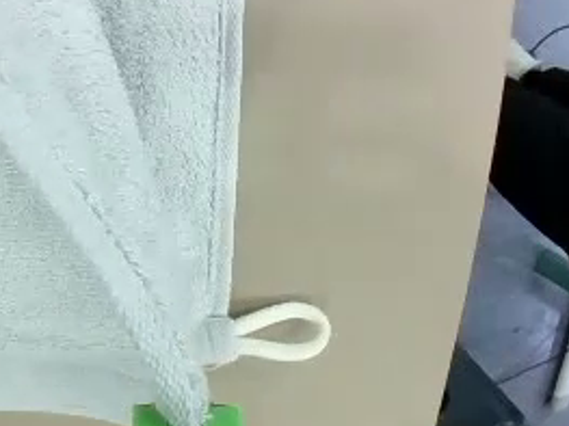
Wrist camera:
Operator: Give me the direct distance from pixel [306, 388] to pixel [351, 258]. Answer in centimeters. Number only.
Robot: 5.2
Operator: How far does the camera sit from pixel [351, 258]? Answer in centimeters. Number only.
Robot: 27.2
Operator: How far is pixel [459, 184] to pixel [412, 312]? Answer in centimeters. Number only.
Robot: 5.1
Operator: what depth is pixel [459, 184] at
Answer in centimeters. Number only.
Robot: 28.4
